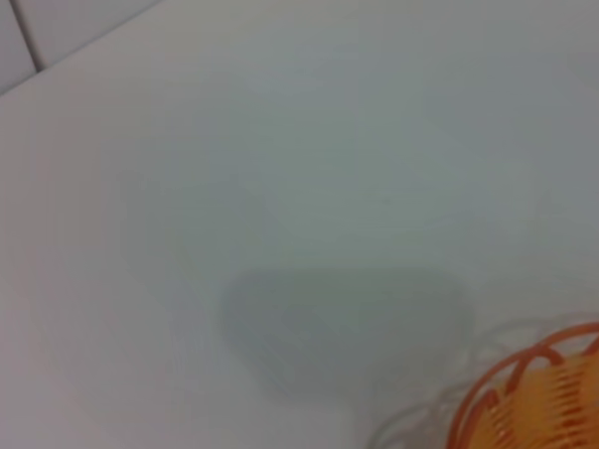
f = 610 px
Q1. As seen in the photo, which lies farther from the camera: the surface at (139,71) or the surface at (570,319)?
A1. The surface at (139,71), by depth.

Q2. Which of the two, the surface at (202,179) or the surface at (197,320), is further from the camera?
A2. The surface at (202,179).

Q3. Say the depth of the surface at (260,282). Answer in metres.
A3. Depth: 0.275 metres.

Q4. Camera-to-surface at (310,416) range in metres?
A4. About 0.244 metres from the camera.

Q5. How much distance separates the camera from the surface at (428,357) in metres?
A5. 0.258 metres.

